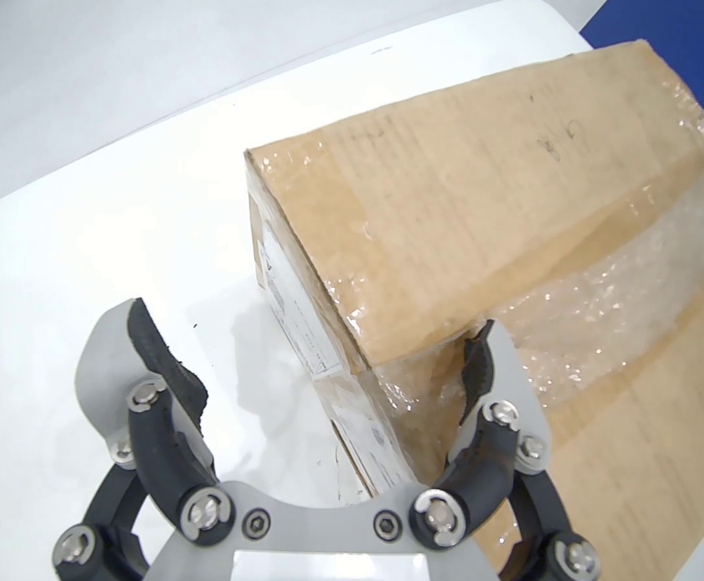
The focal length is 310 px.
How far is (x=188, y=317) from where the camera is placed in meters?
0.243

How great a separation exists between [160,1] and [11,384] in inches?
62.88

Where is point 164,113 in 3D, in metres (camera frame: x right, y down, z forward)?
(-0.630, -0.600, 0.986)

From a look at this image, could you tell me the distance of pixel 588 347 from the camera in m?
0.133

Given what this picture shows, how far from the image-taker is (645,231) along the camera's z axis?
0.542ft

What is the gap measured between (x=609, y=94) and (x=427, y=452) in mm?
231

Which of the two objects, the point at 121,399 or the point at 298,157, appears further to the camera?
the point at 298,157

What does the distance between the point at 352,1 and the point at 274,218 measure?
5.745ft

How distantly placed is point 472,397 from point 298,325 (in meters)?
0.105

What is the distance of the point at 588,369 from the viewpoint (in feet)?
0.427

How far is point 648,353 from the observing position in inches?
5.59

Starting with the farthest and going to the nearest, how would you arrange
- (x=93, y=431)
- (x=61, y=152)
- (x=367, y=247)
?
1. (x=61, y=152)
2. (x=93, y=431)
3. (x=367, y=247)

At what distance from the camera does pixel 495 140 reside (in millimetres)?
153

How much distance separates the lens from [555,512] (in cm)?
7.2

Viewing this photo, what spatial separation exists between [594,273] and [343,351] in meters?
0.119

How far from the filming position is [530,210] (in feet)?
0.484

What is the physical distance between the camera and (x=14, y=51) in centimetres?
91.3

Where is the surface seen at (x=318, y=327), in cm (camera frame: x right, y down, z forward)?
(-1.5, 1.7, 13.9)

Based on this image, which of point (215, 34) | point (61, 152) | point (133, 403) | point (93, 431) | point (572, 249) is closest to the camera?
point (133, 403)

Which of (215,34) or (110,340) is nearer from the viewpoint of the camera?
(110,340)

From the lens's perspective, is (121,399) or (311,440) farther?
(311,440)

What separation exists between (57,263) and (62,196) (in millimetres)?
63

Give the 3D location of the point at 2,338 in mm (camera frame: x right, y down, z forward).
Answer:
(-274, 37, 200)
